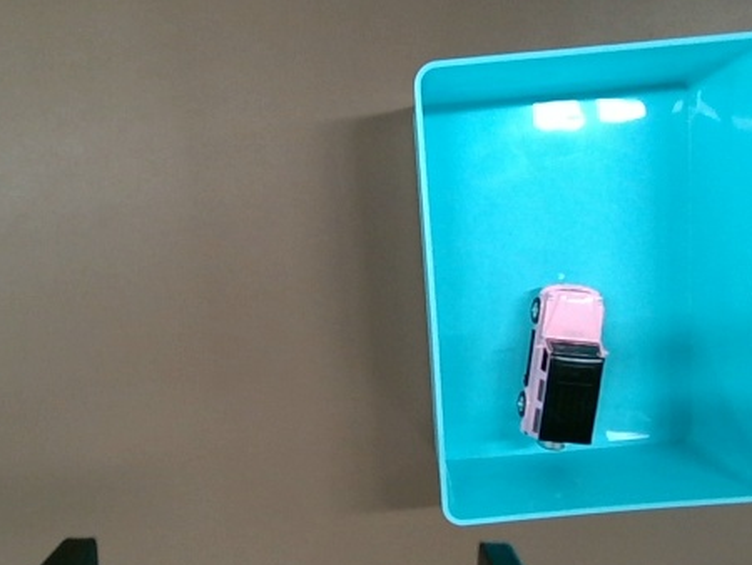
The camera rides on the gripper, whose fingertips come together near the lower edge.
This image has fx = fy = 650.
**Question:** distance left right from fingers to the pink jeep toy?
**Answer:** Right by 187 mm

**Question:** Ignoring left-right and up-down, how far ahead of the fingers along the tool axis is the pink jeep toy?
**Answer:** About 327 mm

